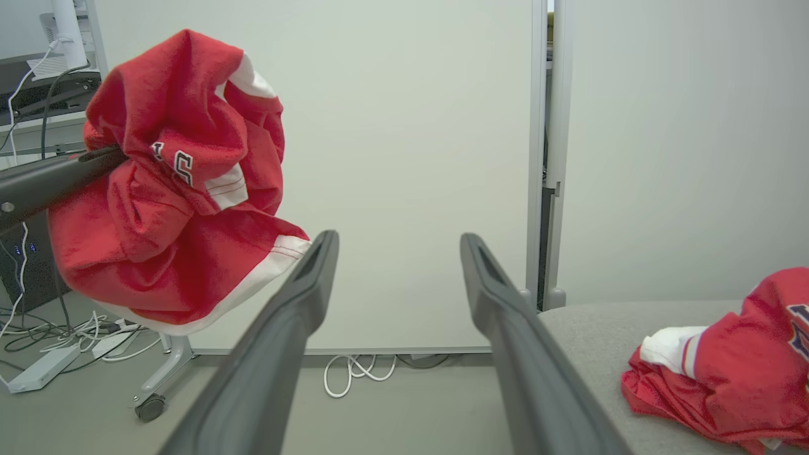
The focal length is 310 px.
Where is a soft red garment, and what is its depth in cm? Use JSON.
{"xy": [172, 241], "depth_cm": 17.9}
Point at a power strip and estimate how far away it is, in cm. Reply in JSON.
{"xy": [119, 339], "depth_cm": 108.8}
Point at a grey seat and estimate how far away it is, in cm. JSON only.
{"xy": [599, 330], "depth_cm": 41.8}
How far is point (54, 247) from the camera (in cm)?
15.8
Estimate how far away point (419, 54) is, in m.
0.639
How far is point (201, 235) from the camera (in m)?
0.207
